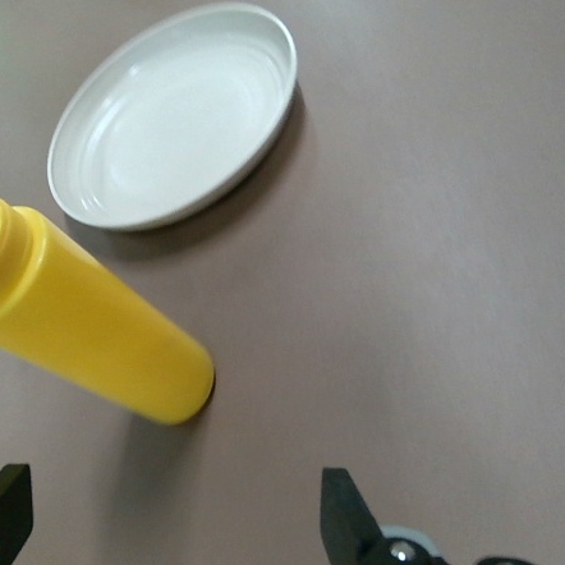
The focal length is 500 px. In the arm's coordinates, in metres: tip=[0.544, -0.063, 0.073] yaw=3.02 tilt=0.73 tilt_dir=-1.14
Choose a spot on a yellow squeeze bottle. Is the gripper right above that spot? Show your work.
Yellow squeeze bottle: pixel (8, 280)
Spot straight below the gripper: (266, 500)
Gap right in the picture ≈ -0.028 m
Gap up in the picture ≈ 0.053 m
Picture right, in the arm's axes = (cos(yaw), sin(yaw)) = (cos(3.02), sin(3.02)) = (-0.993, 0.121)
Picture up, in the arm's axes = (-sin(yaw), cos(yaw)) = (-0.121, -0.993)
Move = gap right × picture right + gap up × picture up = -0.028 × (-0.993, 0.121) + 0.053 × (-0.121, -0.993) = (0.021, -0.056) m
New position = tip + move = (0.544, -0.063) + (0.021, -0.056) = (0.565, -0.119) m
Distance to move = √(0.021² + (-0.056)²) = 0.060 m
Lined up (within 0.02 m)? 0.060 ≥ 0.02, so no
